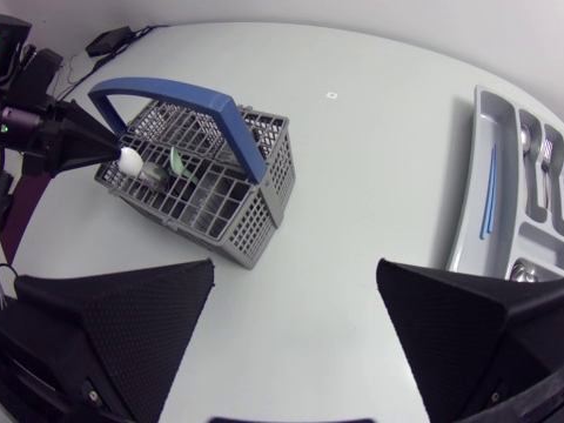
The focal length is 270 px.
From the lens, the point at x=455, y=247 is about 26.5 centimetres away.
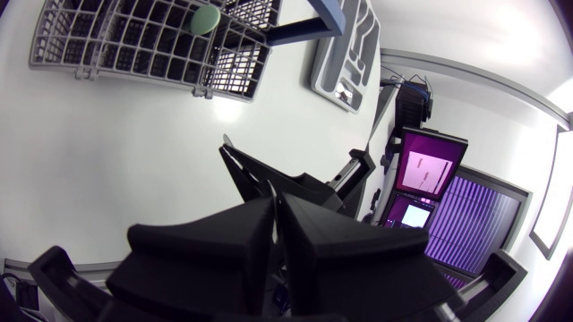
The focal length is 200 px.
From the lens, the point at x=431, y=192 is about 122.8 centimetres away.
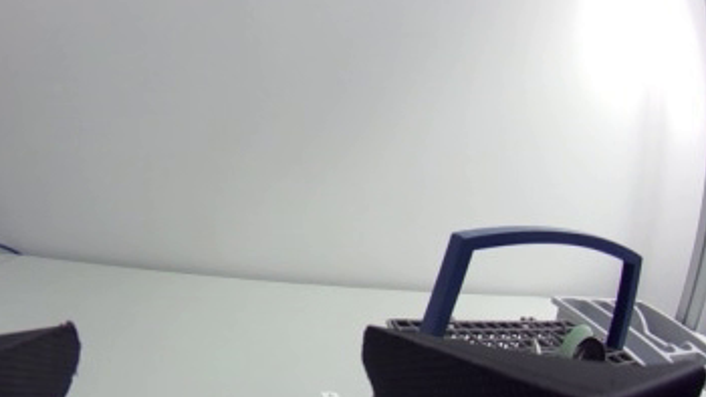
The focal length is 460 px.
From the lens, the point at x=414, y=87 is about 82.8 centimetres away.
